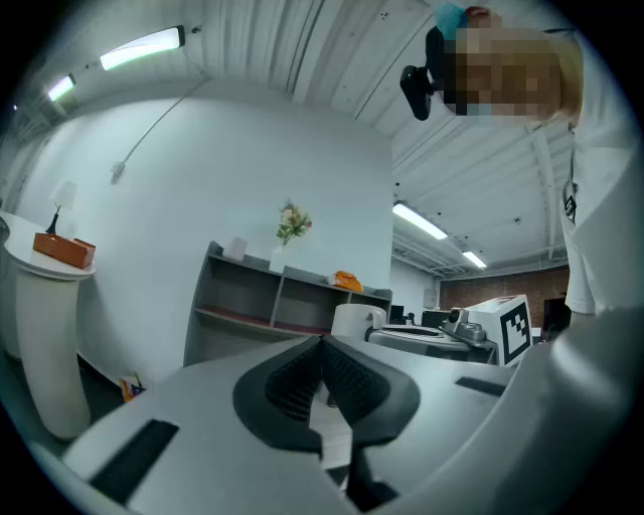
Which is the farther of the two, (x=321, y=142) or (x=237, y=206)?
(x=321, y=142)

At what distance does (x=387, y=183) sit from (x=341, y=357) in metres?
1.363

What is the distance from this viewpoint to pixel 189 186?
67.2 centimetres

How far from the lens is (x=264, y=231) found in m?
0.753

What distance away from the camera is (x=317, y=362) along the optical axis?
0.320 ft

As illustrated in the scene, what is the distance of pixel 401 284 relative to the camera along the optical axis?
11.188 feet

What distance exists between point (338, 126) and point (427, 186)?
1.483 metres

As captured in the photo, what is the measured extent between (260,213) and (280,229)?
234 millimetres

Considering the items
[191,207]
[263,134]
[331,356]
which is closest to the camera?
[331,356]

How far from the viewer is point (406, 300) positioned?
131.85 inches

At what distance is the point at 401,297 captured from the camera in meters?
3.325

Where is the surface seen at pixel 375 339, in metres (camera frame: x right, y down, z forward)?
(0.053, 0.082, 0.137)

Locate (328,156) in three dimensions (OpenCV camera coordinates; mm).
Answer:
(40, -753, 1008)

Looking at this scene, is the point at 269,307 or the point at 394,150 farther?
the point at 394,150

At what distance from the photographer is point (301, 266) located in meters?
0.766

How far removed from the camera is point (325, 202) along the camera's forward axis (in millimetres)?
902

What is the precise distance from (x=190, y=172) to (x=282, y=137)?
0.677m

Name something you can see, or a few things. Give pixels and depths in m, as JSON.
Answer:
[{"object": "cup", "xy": [352, 320], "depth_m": 0.167}]
